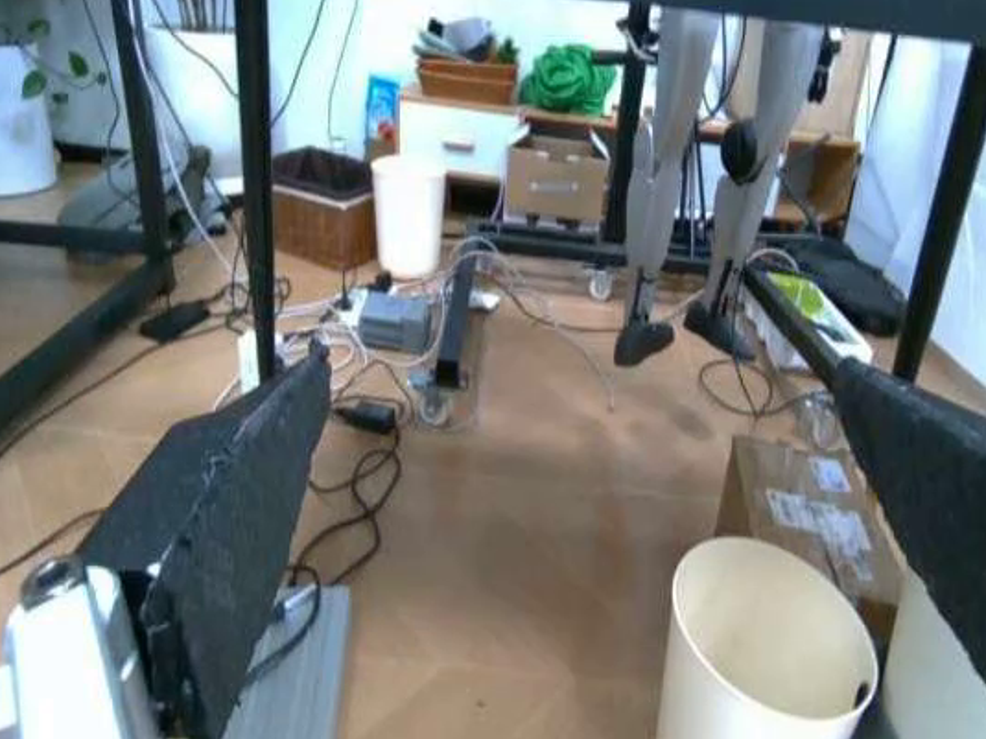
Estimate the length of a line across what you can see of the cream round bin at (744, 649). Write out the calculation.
True span ≈ 22.9 cm
Opposite edges: (668, 647), (875, 654)
Span in the image = √((875 − 668)² + (654 − 647)²) = 207 px
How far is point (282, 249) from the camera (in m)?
2.072
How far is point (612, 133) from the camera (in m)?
2.281
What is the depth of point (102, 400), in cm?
134.9
